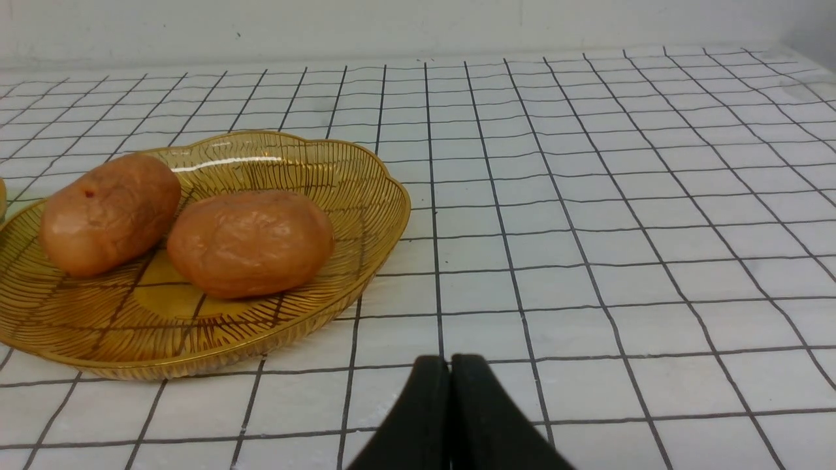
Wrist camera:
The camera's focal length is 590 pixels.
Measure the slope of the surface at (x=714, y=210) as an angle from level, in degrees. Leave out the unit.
0
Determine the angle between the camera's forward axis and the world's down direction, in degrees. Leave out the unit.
56
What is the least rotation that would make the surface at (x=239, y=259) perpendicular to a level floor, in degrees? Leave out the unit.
24
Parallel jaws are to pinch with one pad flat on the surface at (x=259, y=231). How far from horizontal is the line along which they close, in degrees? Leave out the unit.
46
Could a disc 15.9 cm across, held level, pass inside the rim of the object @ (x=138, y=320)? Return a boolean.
True
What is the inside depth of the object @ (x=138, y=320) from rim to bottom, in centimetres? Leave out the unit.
3.8
